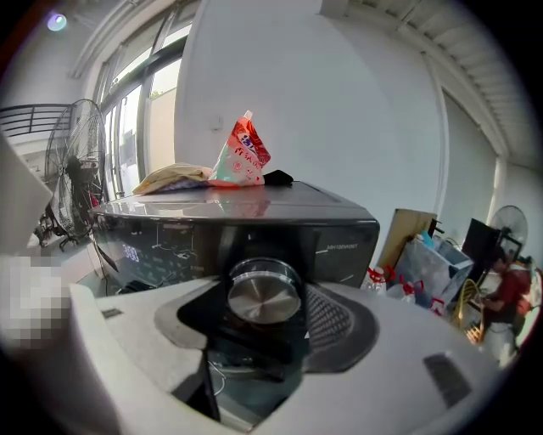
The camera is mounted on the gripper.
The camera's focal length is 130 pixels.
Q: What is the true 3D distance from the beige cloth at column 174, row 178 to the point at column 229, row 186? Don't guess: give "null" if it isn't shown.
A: 7.2 inches
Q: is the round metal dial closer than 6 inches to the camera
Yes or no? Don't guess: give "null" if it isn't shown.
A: yes
